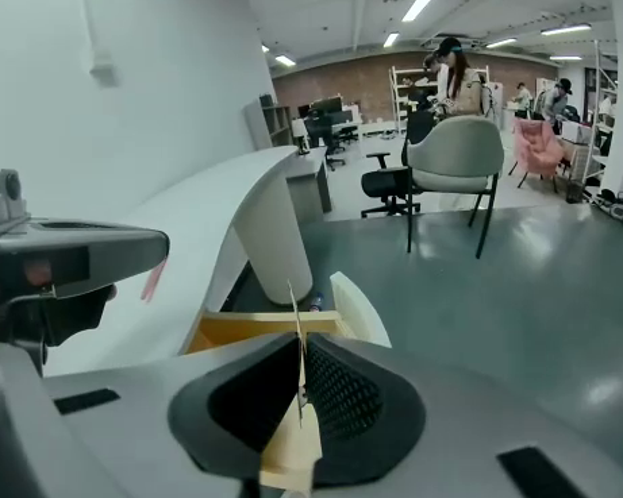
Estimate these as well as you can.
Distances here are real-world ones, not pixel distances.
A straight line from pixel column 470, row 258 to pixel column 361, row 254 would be 68.5 cm long.
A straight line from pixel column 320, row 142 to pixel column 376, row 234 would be 268.2 cm long.
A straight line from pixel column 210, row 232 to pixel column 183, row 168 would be 76.1 cm long.
